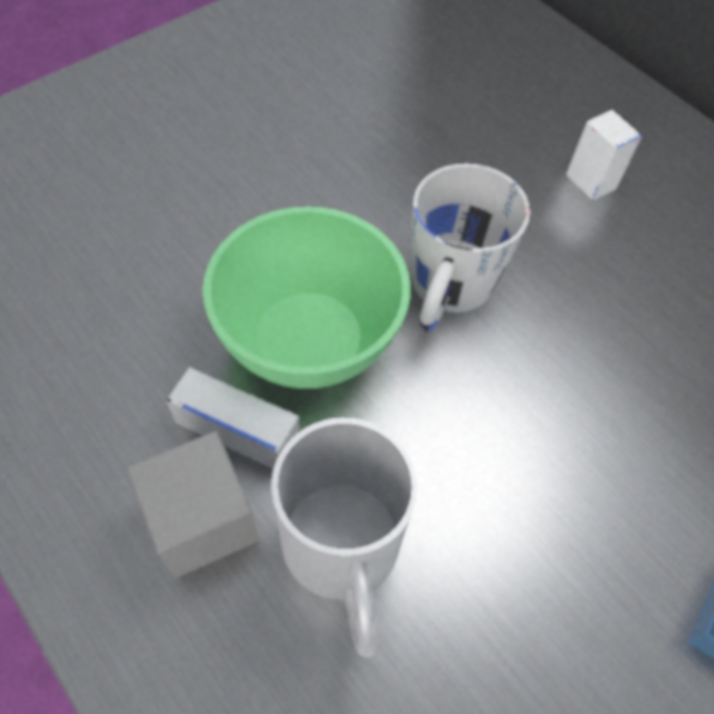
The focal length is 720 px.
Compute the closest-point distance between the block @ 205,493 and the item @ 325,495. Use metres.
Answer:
0.013
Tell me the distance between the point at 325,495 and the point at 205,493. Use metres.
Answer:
0.084
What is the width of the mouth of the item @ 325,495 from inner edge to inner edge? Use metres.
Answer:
0.067
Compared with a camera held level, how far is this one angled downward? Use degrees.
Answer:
58
